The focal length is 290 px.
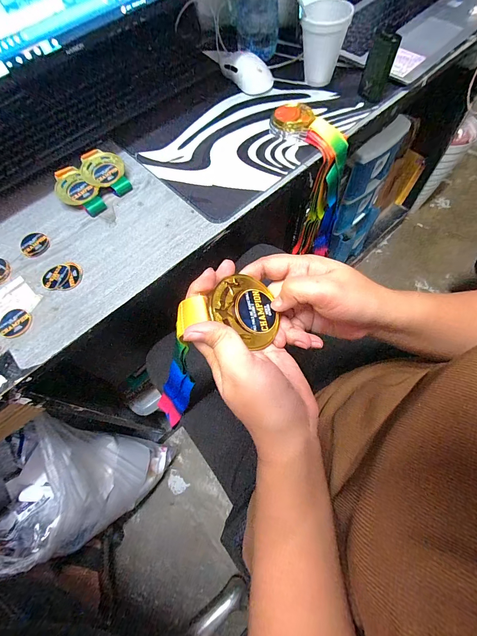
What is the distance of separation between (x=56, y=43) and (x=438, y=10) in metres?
0.708

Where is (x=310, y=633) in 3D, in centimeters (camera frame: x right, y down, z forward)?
(4.7, 20.6, 19.0)

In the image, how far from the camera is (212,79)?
54.6 centimetres

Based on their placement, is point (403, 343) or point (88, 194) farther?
point (88, 194)

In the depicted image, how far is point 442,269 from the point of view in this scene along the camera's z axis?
3.704 ft

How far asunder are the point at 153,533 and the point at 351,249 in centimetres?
106.8

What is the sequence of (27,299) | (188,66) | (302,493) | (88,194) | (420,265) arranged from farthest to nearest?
(420,265)
(188,66)
(88,194)
(27,299)
(302,493)

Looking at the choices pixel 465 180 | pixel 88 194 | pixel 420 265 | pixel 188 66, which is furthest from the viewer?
pixel 465 180

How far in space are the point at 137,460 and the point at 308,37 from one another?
91.8cm

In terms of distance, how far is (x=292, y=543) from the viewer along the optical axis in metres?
0.199

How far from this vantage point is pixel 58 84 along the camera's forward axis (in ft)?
1.557

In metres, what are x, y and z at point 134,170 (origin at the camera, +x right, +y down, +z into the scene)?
(-0.169, -0.240, 0.476)

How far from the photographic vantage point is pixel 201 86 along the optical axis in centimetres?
54.5

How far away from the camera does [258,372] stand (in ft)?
0.635

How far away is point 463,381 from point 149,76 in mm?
656

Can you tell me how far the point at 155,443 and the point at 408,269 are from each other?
109.8 cm

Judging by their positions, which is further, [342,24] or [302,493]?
[342,24]

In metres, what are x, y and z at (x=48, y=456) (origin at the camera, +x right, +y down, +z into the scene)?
(-0.309, 0.225, 0.475)

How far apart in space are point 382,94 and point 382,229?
684mm

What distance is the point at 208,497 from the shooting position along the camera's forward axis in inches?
33.59

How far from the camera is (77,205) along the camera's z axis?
431 mm

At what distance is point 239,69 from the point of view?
51.7 centimetres
